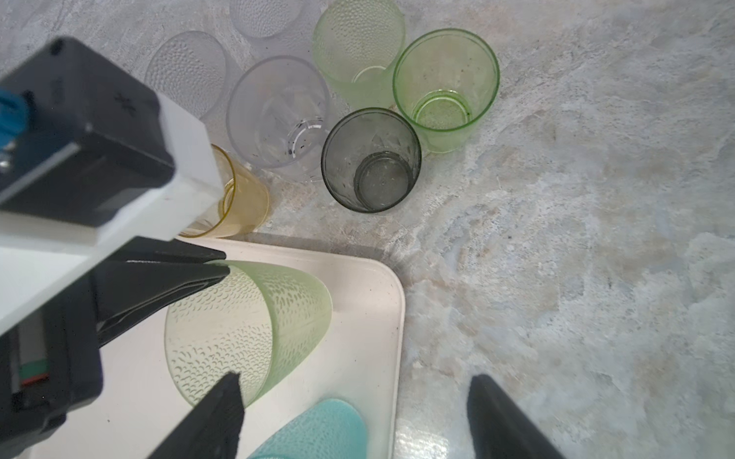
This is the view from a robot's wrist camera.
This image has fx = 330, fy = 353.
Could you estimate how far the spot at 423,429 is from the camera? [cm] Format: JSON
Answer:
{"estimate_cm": 28.9}
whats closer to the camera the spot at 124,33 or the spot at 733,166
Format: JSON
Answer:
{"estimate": "spot at 733,166"}
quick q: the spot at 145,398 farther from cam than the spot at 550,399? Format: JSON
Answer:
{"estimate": true}
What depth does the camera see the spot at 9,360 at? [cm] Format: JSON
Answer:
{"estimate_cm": 10.1}
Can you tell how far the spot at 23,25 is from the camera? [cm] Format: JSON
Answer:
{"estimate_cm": 42.8}
